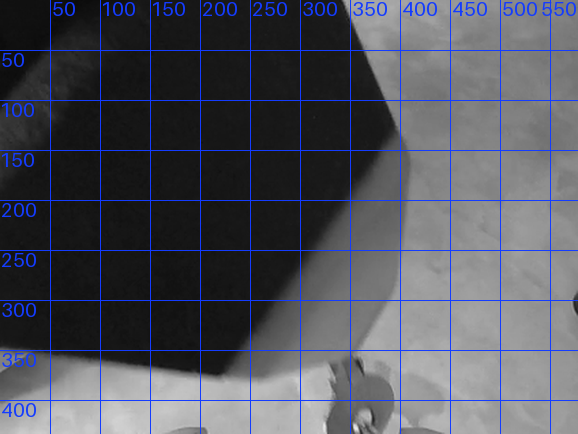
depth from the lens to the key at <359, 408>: 99 millimetres.
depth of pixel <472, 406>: 256 millimetres.
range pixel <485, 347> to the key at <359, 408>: 199 millimetres.
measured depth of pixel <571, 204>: 333 millimetres.
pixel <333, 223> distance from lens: 63 millimetres.
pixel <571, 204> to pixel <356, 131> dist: 320 millimetres.
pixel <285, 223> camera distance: 60 millimetres.
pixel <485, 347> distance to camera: 274 millimetres.
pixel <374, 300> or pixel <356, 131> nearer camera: Pixel <356, 131>.
